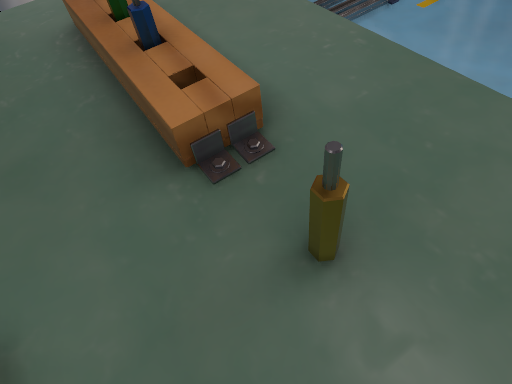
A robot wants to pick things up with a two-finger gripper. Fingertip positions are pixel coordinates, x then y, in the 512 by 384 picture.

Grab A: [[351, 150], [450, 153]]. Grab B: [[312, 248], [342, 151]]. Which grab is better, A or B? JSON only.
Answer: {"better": "B", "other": "misses"}

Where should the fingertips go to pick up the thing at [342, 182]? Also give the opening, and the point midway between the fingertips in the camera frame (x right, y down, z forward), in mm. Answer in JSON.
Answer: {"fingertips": [[288, 191], [372, 199]], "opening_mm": 38, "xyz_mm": [34, 2, 160]}

